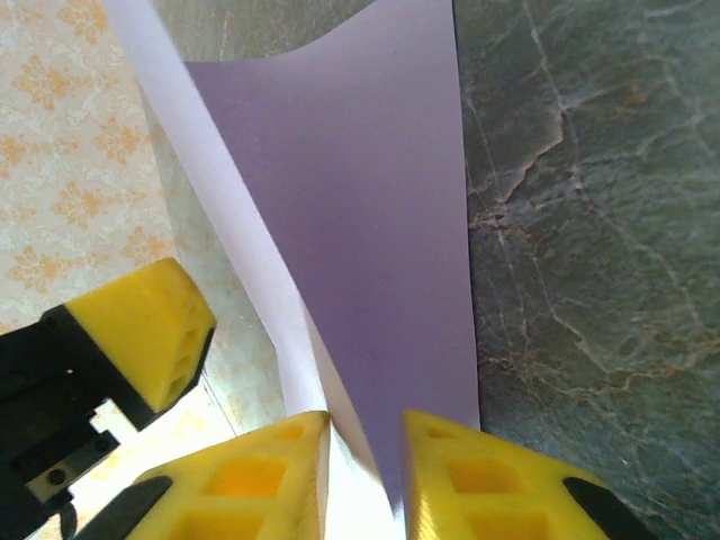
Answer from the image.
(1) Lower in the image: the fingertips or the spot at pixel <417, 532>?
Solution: the spot at pixel <417, 532>
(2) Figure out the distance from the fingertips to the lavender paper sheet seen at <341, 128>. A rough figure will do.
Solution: 7 cm
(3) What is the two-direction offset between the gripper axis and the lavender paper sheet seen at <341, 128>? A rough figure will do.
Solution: 1 cm to the left / 6 cm up
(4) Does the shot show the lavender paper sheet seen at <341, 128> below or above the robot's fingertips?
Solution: above
